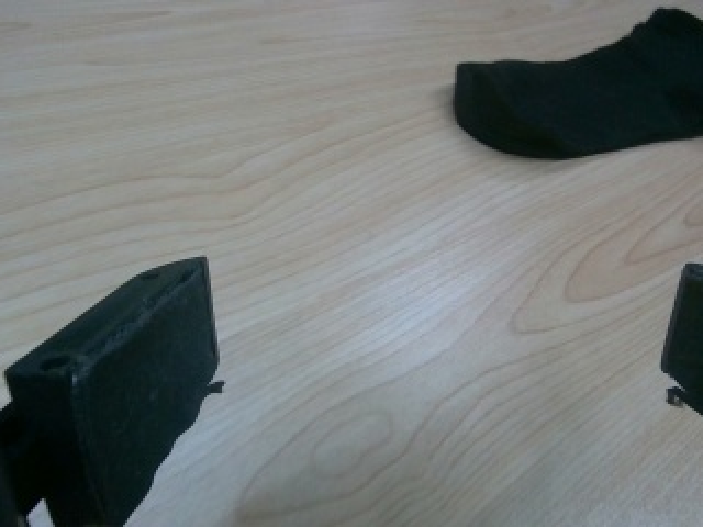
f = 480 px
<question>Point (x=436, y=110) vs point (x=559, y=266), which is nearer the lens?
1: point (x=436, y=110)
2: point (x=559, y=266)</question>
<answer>2</answer>
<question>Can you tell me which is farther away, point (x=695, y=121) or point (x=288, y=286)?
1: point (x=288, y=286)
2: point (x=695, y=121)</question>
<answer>2</answer>
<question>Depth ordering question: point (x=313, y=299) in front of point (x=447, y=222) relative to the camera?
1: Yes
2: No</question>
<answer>1</answer>
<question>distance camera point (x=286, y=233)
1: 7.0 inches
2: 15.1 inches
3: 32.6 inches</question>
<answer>1</answer>
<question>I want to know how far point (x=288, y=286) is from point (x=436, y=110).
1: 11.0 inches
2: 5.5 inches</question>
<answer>2</answer>
